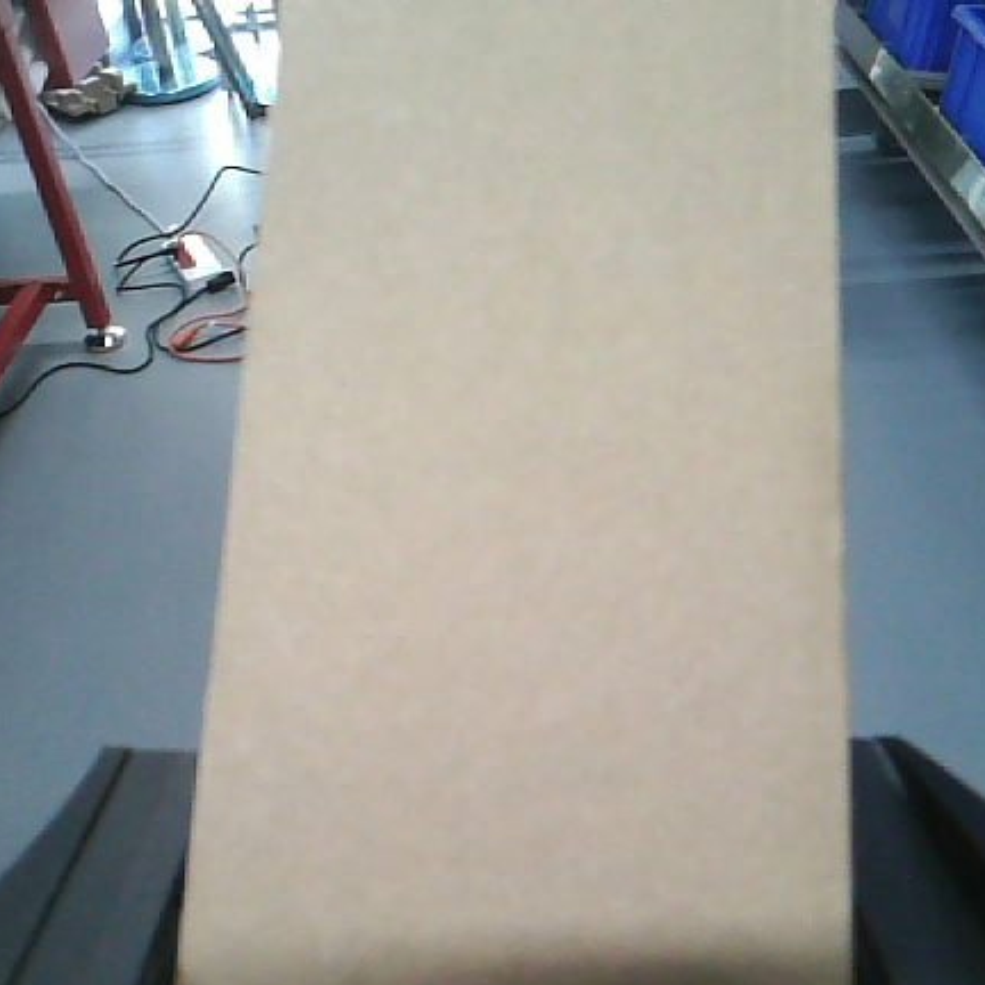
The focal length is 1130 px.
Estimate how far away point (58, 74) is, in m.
2.082
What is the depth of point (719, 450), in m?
0.085
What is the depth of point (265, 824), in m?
0.080
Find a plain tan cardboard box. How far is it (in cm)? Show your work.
Location: (521, 826)
Edge pixels: (226, 547), (840, 547)
Size in pixels = 840 − 226 = 614 px
Real size ≈ 4.6 cm
Depth = focal length × real size ÷ size in pixels = 1130 × 4.6 ÷ 614 = 8.5 cm
